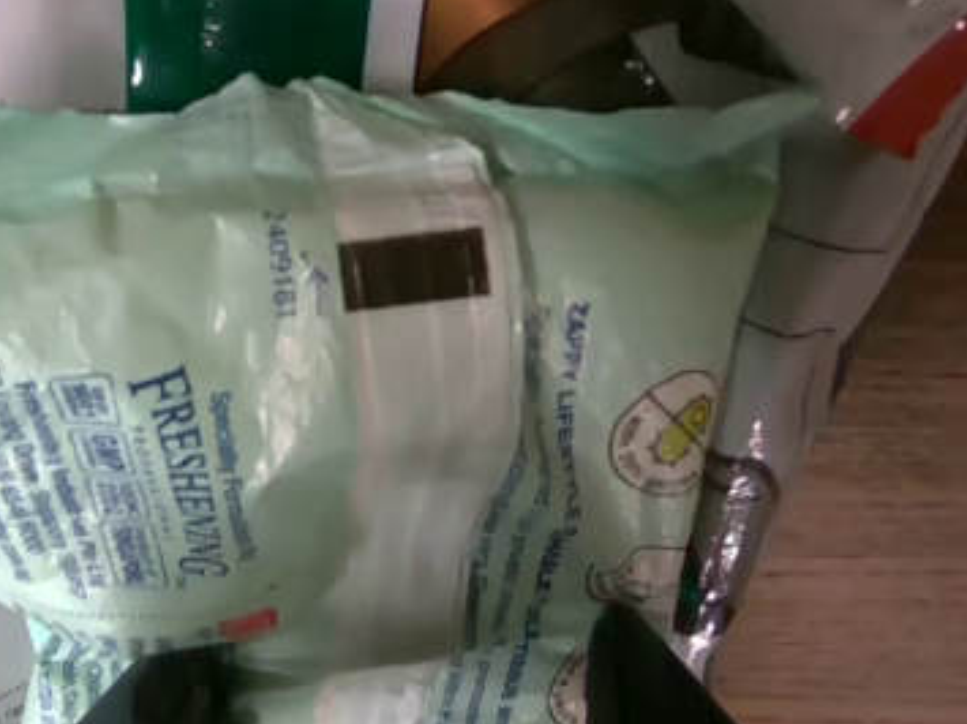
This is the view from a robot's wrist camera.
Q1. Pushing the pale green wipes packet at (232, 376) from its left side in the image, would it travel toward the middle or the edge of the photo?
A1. The middle

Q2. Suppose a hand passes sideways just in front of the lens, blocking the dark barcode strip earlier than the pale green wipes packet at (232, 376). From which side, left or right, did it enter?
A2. Right

